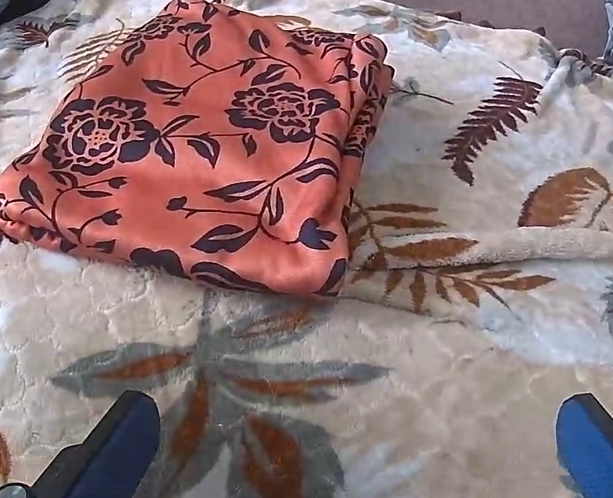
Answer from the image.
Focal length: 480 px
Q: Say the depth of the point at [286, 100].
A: roughly 33 centimetres
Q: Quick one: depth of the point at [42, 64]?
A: roughly 46 centimetres
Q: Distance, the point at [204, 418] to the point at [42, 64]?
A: roughly 45 centimetres
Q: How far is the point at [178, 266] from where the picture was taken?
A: roughly 24 centimetres
